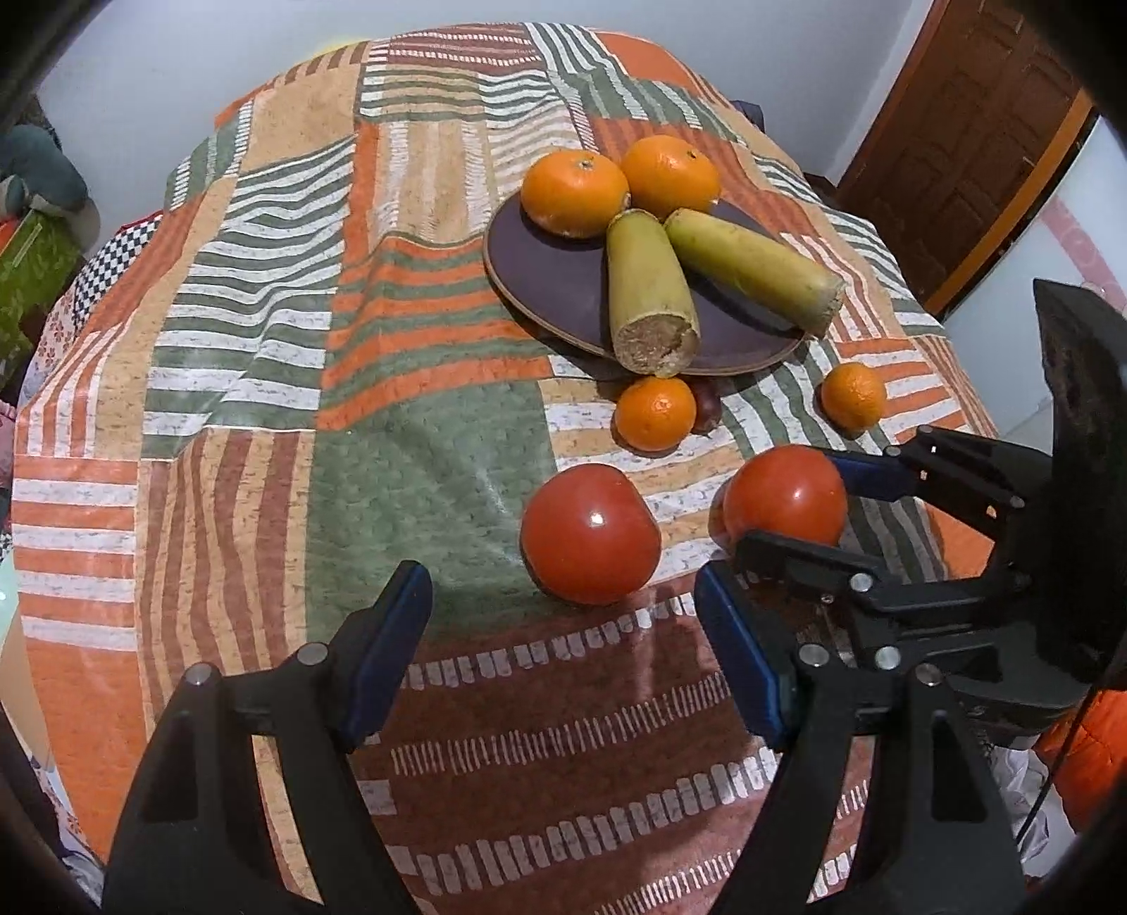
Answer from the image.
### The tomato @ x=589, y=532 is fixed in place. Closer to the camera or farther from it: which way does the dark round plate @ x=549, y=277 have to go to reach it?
closer

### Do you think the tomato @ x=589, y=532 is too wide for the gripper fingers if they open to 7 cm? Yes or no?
no

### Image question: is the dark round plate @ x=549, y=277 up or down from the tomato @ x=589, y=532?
up

